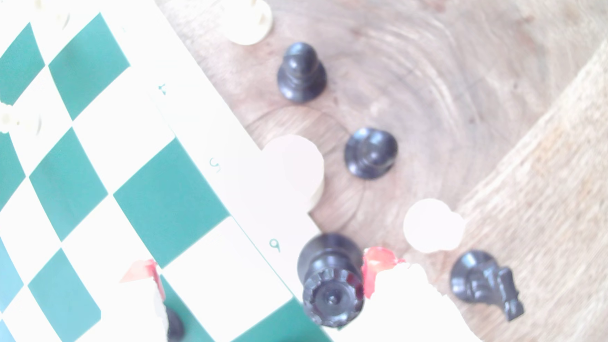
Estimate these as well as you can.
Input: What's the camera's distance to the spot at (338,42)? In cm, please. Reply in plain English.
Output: Roughly 15.8cm.
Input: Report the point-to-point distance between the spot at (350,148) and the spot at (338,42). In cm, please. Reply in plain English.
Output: About 4.2cm.
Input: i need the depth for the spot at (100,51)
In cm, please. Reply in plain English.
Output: It's about 15.9cm away.
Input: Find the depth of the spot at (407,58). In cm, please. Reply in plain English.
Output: About 15.8cm from the camera.
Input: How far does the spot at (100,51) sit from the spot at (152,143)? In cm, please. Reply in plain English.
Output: About 5.3cm, straight-line.
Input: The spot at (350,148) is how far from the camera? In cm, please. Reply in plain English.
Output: It's roughly 15.3cm from the lens.
